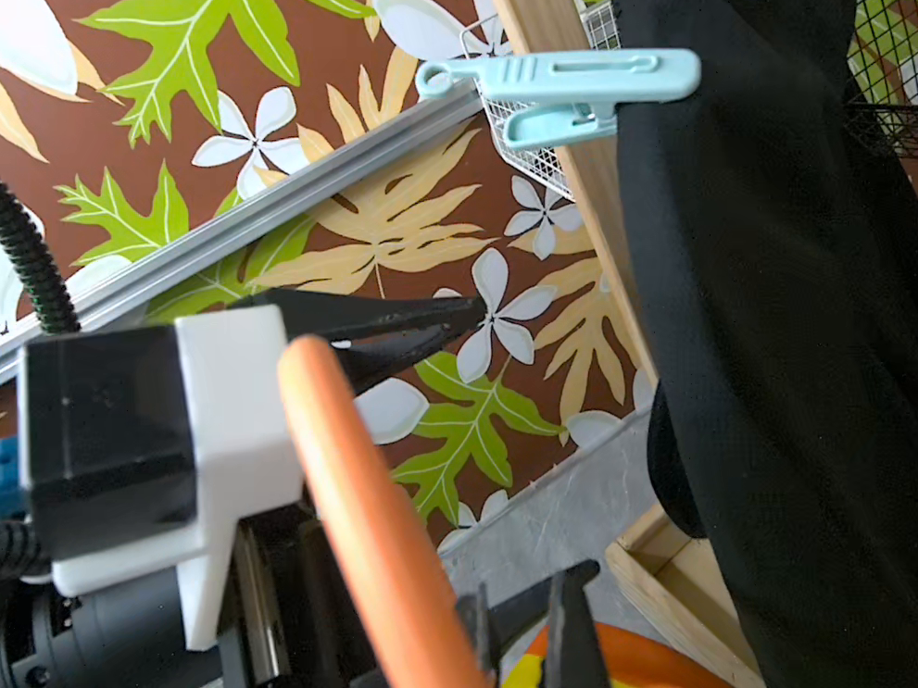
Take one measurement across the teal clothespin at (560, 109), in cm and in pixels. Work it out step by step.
Actual size ≈ 2.6 cm
Endpoints: (557, 52), (563, 144)
Size in pixels = sqrt((563 - 557)^2 + (144 - 52)^2) = 92 px
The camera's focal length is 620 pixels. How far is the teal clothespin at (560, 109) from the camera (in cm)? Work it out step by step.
Distance = focal length * actual size / size in pixels = 620 * 2.6 / 92 = 17.5 cm
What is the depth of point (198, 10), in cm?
53.3
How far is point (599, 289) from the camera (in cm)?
75.6
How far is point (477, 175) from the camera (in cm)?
66.2
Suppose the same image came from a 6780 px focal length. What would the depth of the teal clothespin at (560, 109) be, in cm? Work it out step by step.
Distance = focal length * actual size / size in pixels = 6780 * 2.6 / 92 = 191.6 cm
